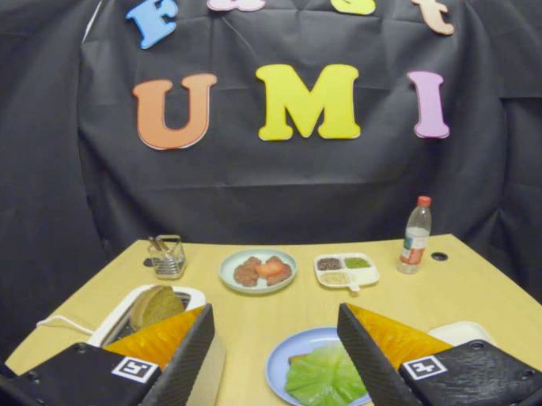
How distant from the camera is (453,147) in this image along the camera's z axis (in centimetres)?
80.1

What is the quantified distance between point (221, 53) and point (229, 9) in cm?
24.2

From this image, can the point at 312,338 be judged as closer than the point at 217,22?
Yes

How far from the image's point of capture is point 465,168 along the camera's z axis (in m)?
0.812

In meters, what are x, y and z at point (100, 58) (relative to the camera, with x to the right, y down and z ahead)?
(-0.710, -0.663, 0.684)

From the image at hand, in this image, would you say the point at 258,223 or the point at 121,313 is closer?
the point at 121,313

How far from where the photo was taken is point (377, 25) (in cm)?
67.8

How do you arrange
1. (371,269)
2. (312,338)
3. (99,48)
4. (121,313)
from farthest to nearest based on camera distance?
1. (99,48)
2. (371,269)
3. (312,338)
4. (121,313)

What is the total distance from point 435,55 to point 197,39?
0.934m

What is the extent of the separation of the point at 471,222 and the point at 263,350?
1.038 m

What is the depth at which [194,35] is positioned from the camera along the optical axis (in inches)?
28.29

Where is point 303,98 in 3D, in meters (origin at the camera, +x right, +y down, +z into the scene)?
(0.108, -0.413, 0.802)

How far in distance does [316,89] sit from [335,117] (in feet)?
0.435

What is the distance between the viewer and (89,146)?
776mm

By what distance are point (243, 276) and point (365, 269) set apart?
1.036 ft

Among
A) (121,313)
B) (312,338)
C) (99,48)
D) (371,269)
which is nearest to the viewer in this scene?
(121,313)

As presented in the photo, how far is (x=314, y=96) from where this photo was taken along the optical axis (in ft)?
2.619

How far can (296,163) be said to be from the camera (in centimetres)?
86.4

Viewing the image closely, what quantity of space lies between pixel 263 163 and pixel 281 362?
698mm

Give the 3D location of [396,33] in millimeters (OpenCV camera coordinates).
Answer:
(478, -759, 678)

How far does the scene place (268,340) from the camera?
1.328 feet

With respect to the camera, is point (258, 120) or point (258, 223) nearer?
point (258, 120)

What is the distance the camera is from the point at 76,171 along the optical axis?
73.6 cm
